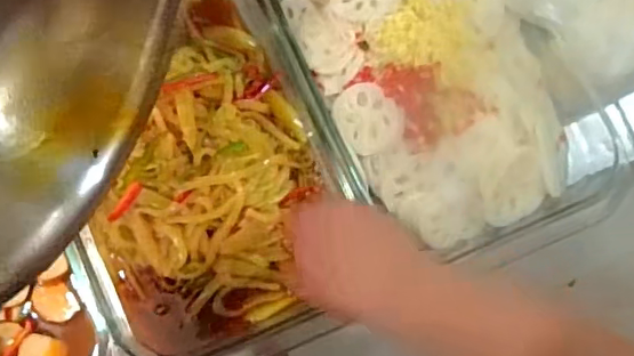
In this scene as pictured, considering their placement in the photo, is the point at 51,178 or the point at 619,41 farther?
the point at 619,41

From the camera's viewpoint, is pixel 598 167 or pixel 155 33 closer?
pixel 155 33

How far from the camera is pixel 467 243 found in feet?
2.014

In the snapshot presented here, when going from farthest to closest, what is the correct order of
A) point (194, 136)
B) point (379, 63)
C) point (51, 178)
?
point (379, 63), point (194, 136), point (51, 178)

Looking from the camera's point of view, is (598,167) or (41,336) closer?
(41,336)

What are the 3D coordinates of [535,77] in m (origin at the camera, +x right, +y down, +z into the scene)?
(0.211, -0.099, 0.673)

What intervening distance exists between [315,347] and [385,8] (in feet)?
3.167

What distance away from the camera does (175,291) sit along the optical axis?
22.51 inches

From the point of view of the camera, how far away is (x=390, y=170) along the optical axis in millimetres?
603

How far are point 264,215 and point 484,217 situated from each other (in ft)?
0.651

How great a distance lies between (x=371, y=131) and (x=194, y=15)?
0.209m

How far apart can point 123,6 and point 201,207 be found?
0.182 meters

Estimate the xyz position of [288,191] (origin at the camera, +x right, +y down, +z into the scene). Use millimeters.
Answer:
(-27, 12, 593)

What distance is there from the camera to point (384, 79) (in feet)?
1.979

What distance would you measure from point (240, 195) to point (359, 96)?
0.474ft

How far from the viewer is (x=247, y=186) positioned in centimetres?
55.7

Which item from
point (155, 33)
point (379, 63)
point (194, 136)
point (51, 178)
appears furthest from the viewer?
point (379, 63)

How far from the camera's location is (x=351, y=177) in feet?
1.944

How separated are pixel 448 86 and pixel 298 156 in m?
0.145

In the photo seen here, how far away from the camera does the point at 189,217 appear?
54.8cm

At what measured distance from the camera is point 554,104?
0.675 meters

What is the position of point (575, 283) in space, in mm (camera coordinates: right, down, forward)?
(639, 266, 1726)

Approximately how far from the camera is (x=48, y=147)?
1.406ft
